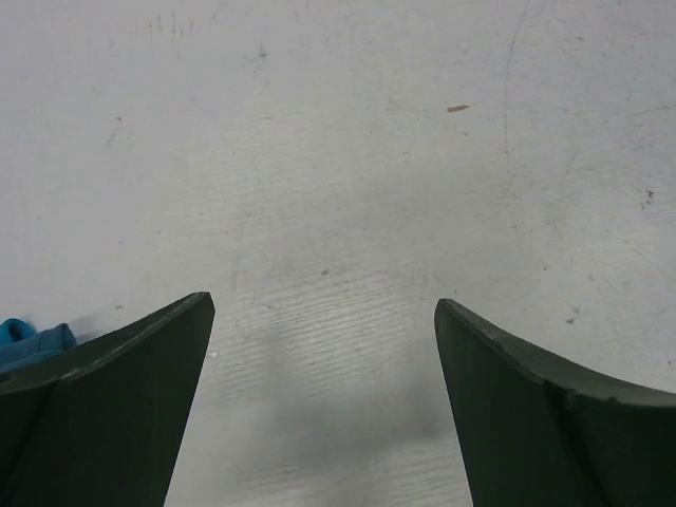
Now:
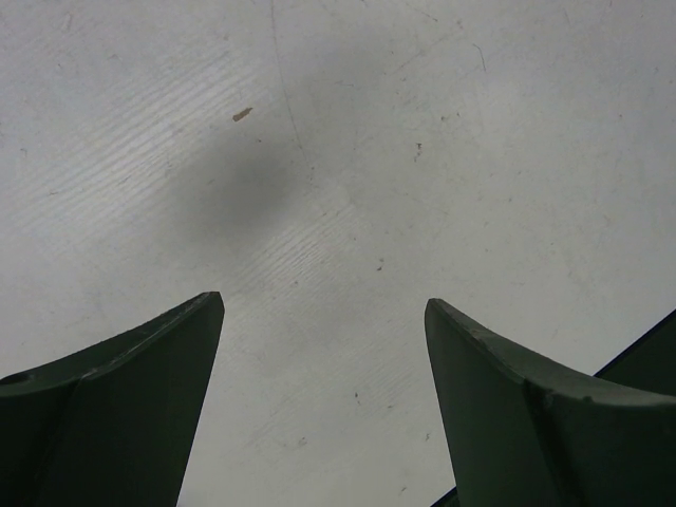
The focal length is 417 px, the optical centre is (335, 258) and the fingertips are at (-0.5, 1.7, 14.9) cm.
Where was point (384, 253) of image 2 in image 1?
[582, 303]
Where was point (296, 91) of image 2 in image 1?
[516, 105]
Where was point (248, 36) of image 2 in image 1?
[485, 55]
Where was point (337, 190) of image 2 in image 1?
[536, 207]
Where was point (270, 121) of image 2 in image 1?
[482, 122]
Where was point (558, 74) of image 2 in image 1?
out of view
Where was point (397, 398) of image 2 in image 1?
out of view
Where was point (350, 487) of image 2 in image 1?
out of view
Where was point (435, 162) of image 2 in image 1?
[670, 218]
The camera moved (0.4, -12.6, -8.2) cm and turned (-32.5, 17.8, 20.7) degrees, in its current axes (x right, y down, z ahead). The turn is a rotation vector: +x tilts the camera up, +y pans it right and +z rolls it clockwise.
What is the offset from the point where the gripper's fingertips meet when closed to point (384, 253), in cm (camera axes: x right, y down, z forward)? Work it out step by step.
In image 1: (582, 303)
Lens distortion: small
Corrected for the turn = (582, 303) rotated by (32.5, -17.8, -20.7) degrees = (410, -10)
Parallax in y = -10 − 253 = -263 px
Pixels from centre = -10 − 258 = -268 px
Depth = (focal length × move down − pixels from centre × move ahead) ÷ parallax = (417 × (-12.6) − (-268) × (-8.2)) ÷ (-263) = (-5254.2 − 2197.6) ÷ (-263) = -7451.8 ÷ (-263) = 28.3 cm
Right of the camera = (x − centre x) × depth ÷ focal length = (384 − 335) × 28.3 ÷ 417 = 3.3 cm
Down from the camera = (y − centre y) × depth ÷ focal length = (253 − 258) × 28.3 ÷ 417 = -0.3 cm
From the fingertips = (right, down, depth) − fingertips = (3.3, -0.3, 28.3) − (-0.5, 1.7, 14.9) = (3.8, -2.0, 13.4) cm
Is that point where the fingertips would close? no
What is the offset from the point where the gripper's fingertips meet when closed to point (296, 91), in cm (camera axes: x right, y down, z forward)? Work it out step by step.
In image 1: (516, 105)
Lens distortion: small
Corrected for the turn = (516, 105) rotated by (32.5, -17.8, -20.7) degrees = (283, -320)
Parallax in y = -320 − 91 = -411 px
Pixels from centre = -320 − 258 = -578 px
Depth = (focal length × move down − pixels from centre × move ahead) ÷ parallax = (417 × (-12.6) − (-578) × (-8.2)) ÷ (-411) = (-5254.2 − 4739.6) ÷ (-411) = -9993.8 ÷ (-411) = 24.3 cm
Right of the camera = (x − centre x) × depth ÷ focal length = (296 − 335) × 24.3 ÷ 417 = -2.3 cm
Down from the camera = (y − centre y) × depth ÷ focal length = (91 − 258) × 24.3 ÷ 417 = -9.7 cm
From the fingertips = (right, down, depth) − fingertips = (-2.3, -9.7, 24.3) − (-0.5, 1.7, 14.9) = (-1.8, -11.4, 9.4) cm
Is that point where the fingertips would close? no
